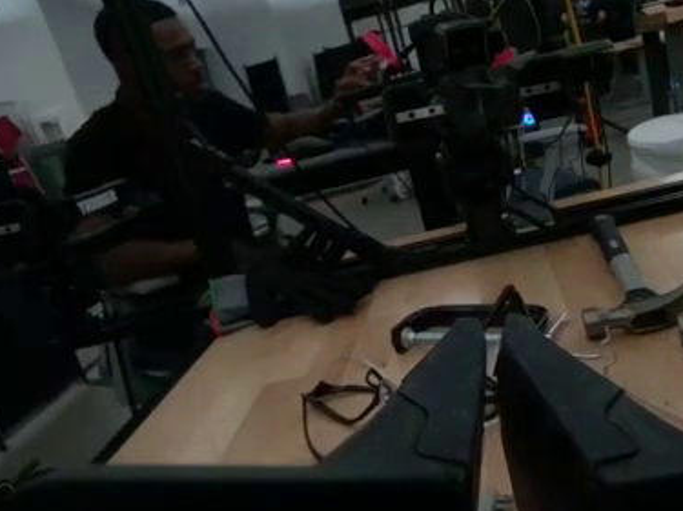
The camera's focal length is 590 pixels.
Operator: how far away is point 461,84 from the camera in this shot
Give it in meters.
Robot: It's about 0.551 m away.
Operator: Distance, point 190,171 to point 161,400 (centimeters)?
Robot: About 28.5 cm apart.
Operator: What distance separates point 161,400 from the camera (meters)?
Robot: Somewhere near 0.642 m.
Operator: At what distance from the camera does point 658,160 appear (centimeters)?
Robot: Somewhere near 183.3 cm.
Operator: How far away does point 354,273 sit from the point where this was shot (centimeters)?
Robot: Point 354,273 sits about 77.0 cm away.
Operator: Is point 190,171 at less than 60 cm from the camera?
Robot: No.
